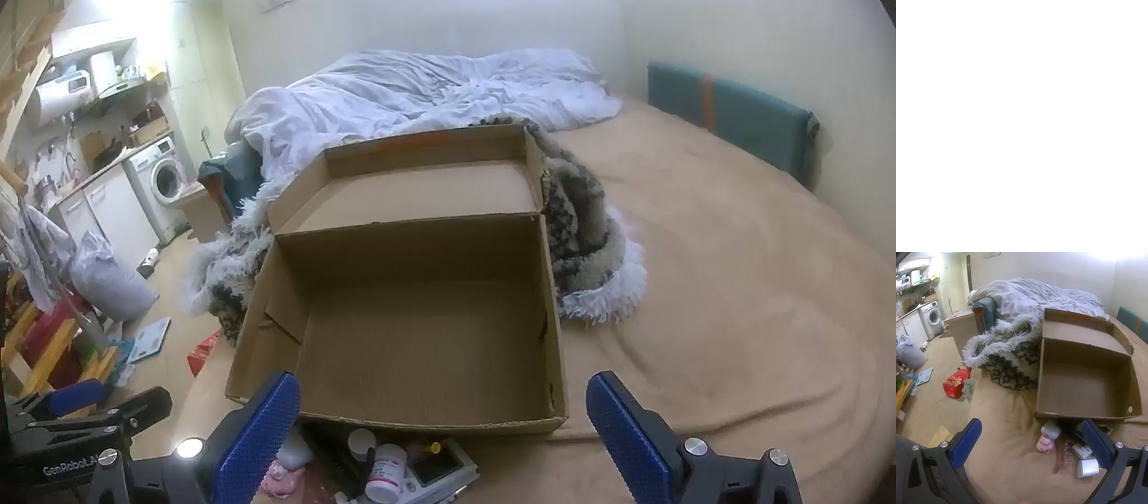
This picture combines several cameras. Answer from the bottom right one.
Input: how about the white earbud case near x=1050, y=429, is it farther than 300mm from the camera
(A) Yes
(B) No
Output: (B) No
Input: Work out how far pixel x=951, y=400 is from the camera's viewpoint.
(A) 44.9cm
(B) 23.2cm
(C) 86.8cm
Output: (C) 86.8cm
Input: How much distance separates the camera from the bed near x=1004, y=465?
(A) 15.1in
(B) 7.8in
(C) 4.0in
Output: (B) 7.8in
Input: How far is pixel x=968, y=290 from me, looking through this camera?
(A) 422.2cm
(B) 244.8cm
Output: (B) 244.8cm
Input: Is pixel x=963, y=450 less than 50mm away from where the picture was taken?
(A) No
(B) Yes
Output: (A) No
